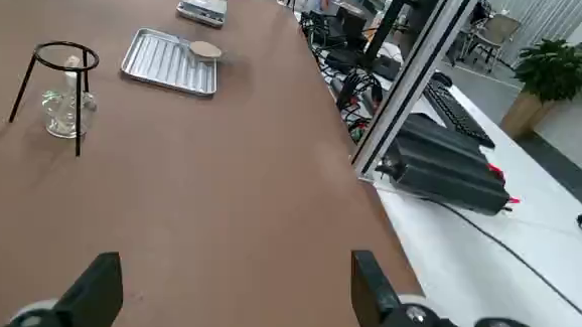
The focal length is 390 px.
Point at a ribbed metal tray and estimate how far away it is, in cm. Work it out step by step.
Location: (160, 58)
Edge pixels: (127, 50), (216, 74)
Apparent size = sqrt((216 - 127)**2 + (74 - 50)**2) = 92 px
Actual size ~ 20.2 cm
Depth = focal length * actual size / apparent size = 390 * 20.2 / 92 = 85.6 cm
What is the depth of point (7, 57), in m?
0.696
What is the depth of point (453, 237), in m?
0.710
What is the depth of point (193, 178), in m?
0.597
